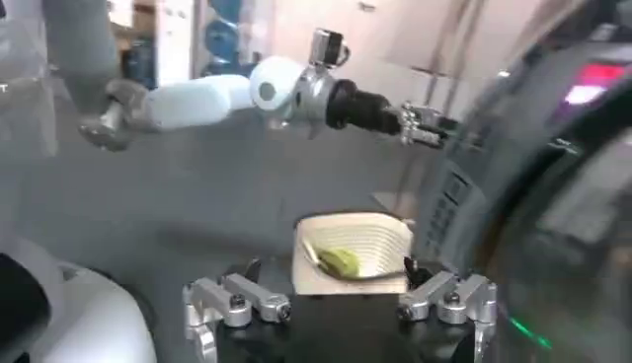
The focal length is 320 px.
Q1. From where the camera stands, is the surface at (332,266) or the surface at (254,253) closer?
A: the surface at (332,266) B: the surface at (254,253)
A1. A

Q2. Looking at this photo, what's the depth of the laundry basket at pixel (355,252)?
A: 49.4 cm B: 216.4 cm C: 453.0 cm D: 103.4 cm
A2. D

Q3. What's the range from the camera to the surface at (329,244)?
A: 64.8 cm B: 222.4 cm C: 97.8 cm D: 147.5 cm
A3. C

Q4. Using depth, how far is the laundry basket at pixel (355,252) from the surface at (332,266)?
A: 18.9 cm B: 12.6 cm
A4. B

